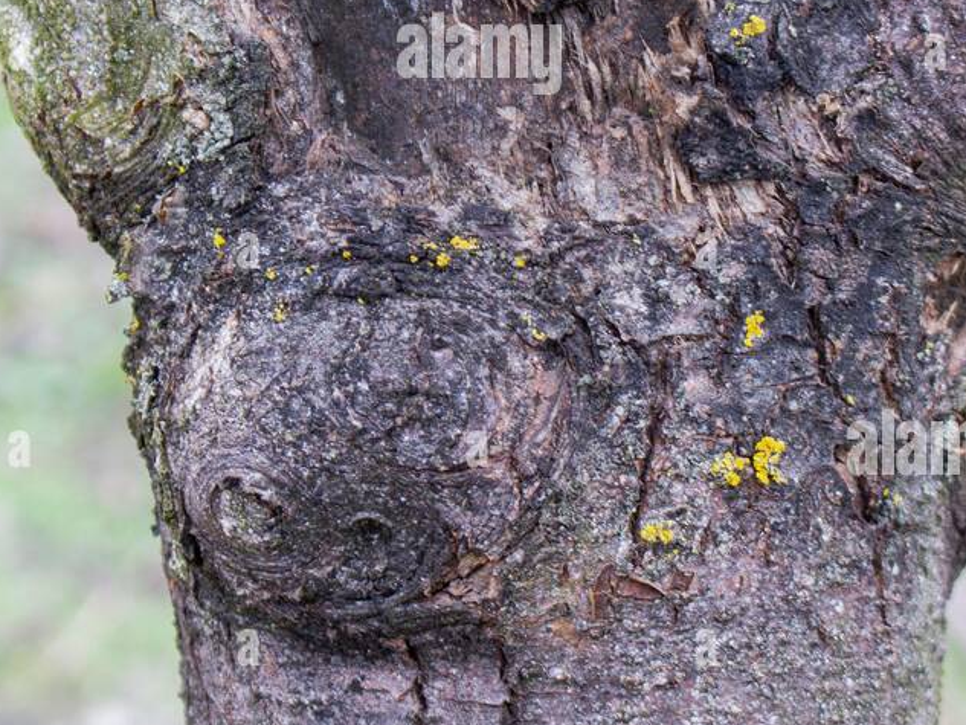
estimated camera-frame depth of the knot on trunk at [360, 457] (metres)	0.429
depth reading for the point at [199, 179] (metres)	0.442
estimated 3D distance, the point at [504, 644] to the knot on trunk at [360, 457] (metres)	0.048
